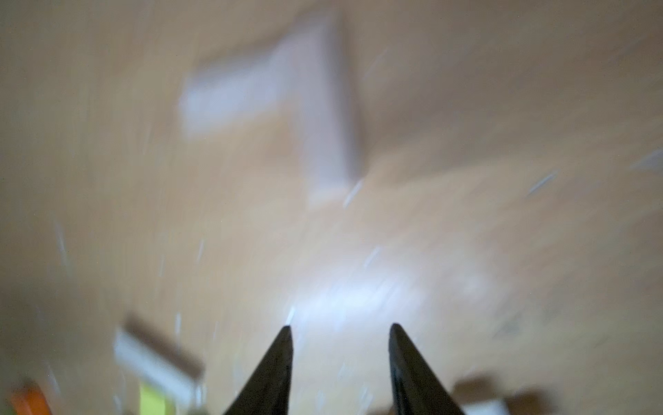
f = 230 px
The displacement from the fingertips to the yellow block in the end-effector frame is 17.5 centimetres left, 17.1 centimetres down and 6.1 centimetres forward.
